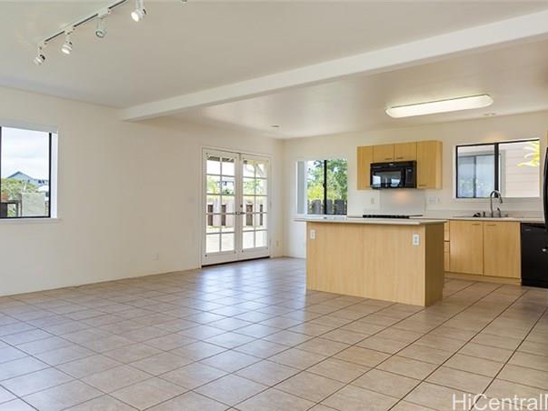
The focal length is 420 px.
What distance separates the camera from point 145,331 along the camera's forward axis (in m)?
3.72

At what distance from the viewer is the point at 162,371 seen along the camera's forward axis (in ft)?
9.26

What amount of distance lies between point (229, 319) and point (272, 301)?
0.87 m

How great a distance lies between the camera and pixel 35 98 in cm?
542

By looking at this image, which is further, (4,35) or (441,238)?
(441,238)

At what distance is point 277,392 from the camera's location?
2.51 meters

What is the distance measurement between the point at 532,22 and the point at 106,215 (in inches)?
219

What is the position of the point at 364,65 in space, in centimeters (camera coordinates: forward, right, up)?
(386, 84, 129)

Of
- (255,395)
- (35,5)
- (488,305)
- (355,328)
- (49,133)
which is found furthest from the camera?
(49,133)

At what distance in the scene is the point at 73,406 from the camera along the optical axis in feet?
7.67

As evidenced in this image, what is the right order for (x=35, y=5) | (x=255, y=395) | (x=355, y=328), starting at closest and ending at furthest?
(x=255, y=395), (x=35, y=5), (x=355, y=328)

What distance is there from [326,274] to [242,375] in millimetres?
2849

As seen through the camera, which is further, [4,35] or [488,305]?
[488,305]

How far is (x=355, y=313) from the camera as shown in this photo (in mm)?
4359

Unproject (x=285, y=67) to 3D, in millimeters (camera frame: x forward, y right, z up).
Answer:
(4269, 121, 1402)

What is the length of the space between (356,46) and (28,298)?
4615 mm

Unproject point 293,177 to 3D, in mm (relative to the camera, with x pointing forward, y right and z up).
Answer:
(9082, 415, 601)

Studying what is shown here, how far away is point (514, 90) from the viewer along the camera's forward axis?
5.01 meters

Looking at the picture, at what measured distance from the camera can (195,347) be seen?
329 centimetres

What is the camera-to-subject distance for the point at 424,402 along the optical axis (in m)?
2.36

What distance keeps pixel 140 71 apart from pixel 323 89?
2.09m

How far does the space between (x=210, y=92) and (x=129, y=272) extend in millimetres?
3118

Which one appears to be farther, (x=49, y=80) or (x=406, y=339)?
(x=49, y=80)
